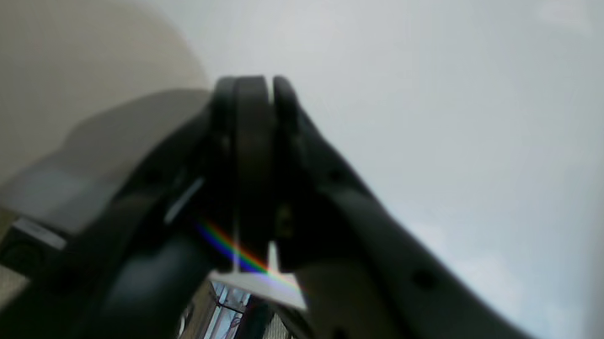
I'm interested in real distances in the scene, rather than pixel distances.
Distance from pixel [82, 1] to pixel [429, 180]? The distance from pixel [429, 180] to pixel [82, 1] is 123 millimeters.
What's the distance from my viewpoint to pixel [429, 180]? From the lens, pixel [429, 180] is about 164 millimeters away.
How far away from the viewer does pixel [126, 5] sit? Relative to the camera, pixel [126, 5] sits at a depth of 115 millimeters.
